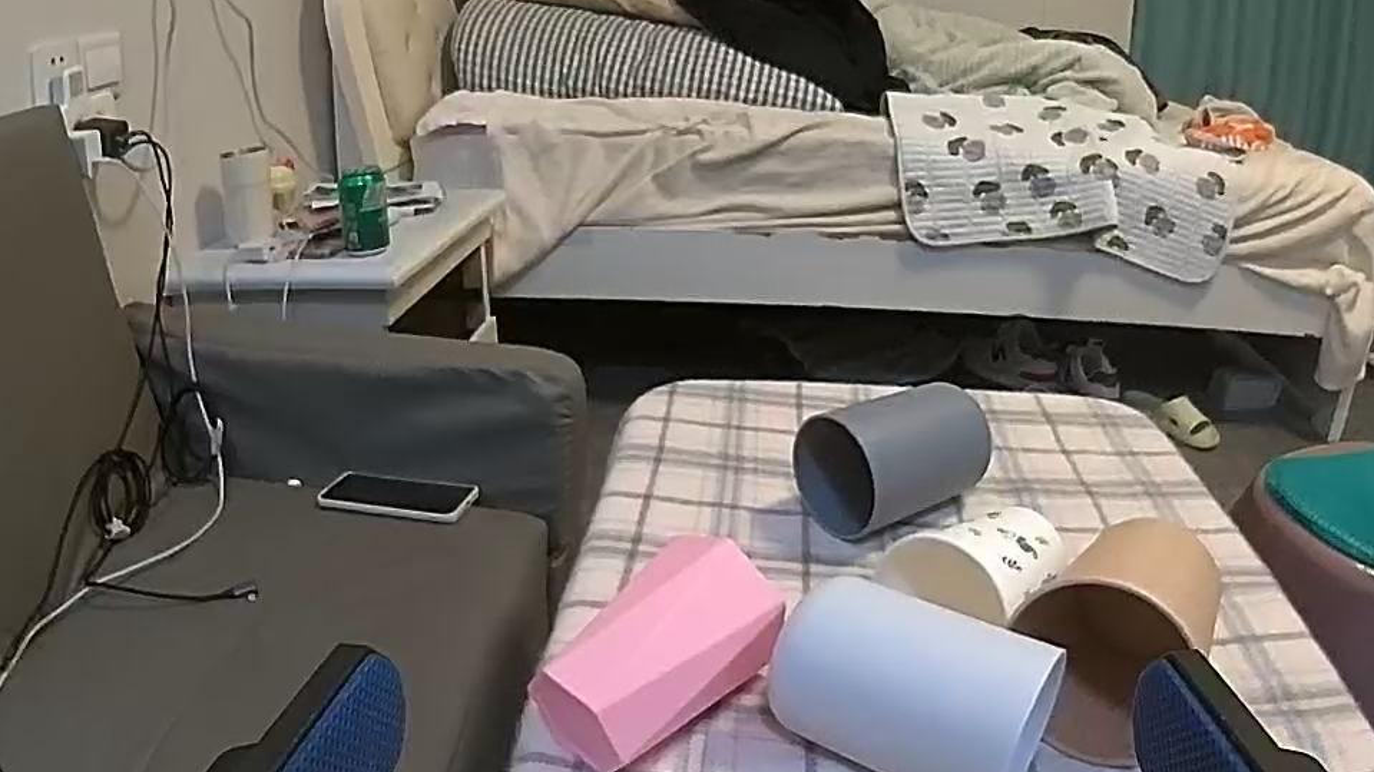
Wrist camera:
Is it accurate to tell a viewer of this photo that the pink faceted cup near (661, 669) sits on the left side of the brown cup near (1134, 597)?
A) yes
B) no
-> A)
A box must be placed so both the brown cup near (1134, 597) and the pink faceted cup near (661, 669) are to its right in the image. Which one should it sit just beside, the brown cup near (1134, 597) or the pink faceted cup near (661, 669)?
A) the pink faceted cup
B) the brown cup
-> A)
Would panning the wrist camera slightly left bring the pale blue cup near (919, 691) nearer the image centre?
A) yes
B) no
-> B)
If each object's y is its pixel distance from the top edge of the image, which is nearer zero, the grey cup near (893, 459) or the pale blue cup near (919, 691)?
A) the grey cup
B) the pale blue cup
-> A)
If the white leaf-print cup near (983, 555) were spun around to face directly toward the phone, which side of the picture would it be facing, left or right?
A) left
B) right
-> A)
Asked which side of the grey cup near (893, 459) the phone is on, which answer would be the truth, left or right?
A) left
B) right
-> A)
